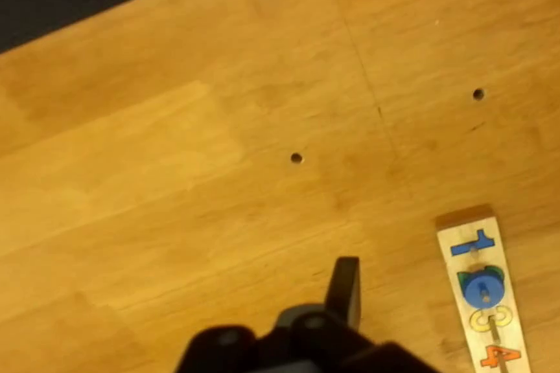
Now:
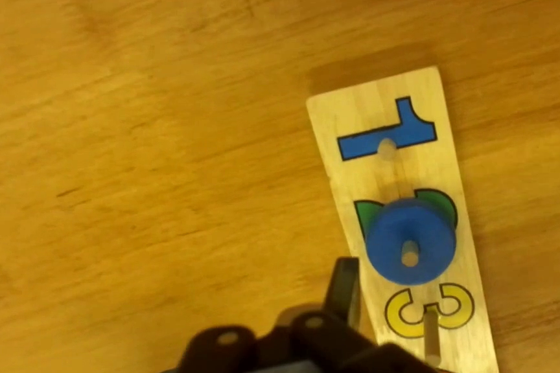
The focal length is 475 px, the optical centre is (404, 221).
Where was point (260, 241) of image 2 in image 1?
[408, 290]
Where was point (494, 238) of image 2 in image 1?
[521, 282]
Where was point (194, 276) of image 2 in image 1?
[374, 308]
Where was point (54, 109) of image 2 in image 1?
[317, 238]
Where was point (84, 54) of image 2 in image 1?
[335, 215]
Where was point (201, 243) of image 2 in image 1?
[379, 293]
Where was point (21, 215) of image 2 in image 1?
[294, 284]
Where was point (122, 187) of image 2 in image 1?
hidden
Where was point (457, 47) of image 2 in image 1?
[502, 204]
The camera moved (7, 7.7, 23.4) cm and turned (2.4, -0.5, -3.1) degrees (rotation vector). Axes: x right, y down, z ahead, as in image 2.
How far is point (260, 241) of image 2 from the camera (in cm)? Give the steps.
In image 1: (408, 290)
Lens distortion: small
Without the rotation = (408, 290) rotated by (-2.4, 0.5, 3.1) degrees = (408, 311)
Parallax in x = 408 − 260 = 148 px
Pixels from centre = 408 − 404 = 4 px
Depth = (focal length × move right − pixels from centre × move ahead) ÷ parallax = (475 × 7 − 4 × 23.4) ÷ 148 = (3325 − 93.6) ÷ 148 = 3231.4 ÷ 148 = 21.8 cm
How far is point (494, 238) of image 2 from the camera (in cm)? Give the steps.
In image 1: (521, 282)
Lens distortion: small
Without the rotation = (521, 282) rotated by (-2.4, 0.5, 3.1) degrees = (522, 309)
Parallax in y = 309 − 238 = 71 px
Pixels from centre = 309 − 221 = 88 px
Depth = (focal length × move down − pixels from centre × move ahead) ÷ parallax = (475 × 7.7 − 88 × 23.4) ÷ 71 = (3657.5 − 2059.2) ÷ 71 = 1598.3 ÷ 71 = 22.5 cm
